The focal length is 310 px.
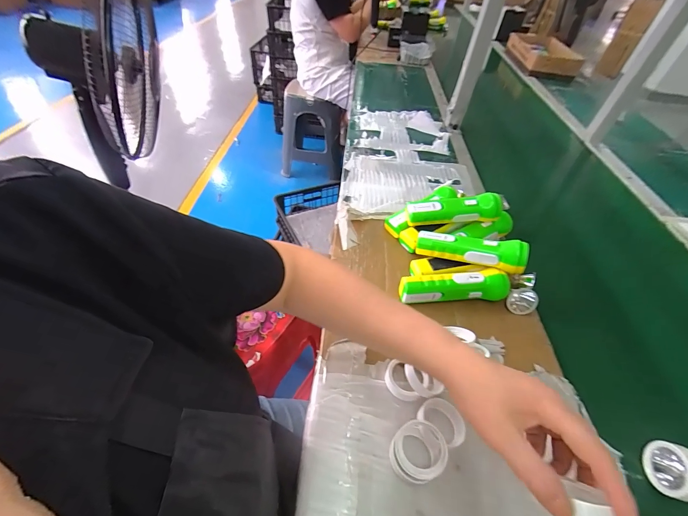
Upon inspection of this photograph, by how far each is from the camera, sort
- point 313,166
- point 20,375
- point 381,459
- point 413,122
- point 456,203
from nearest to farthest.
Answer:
point 20,375, point 381,459, point 456,203, point 413,122, point 313,166

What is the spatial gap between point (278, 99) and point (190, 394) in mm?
1877

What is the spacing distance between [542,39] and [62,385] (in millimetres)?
1600

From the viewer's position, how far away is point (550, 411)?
233mm

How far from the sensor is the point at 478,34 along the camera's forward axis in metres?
0.705

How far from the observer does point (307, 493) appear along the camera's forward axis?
320mm

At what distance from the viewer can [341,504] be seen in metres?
0.312

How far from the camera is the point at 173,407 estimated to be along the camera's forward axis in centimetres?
19.2

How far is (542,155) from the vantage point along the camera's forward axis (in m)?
1.433

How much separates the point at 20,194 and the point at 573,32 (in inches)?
76.19

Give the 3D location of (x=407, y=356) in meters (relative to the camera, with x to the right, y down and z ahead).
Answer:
(0.060, 0.093, 0.295)

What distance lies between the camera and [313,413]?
37.2 cm

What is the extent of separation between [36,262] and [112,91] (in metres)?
0.516

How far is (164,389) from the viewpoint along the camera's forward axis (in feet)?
0.627

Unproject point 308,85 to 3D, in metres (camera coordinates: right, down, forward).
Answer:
(-0.155, -0.765, 1.379)

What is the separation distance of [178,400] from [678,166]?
42.22 inches

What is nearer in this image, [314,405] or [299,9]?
[314,405]

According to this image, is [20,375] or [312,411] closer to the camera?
[20,375]

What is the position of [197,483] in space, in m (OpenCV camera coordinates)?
(-0.086, 0.132, 0.183)

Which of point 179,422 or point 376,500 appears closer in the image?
point 179,422

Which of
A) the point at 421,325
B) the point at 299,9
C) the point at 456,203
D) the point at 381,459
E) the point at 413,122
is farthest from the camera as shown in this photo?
the point at 299,9

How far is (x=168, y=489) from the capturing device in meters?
0.168

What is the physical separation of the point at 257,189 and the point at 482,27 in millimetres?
1480
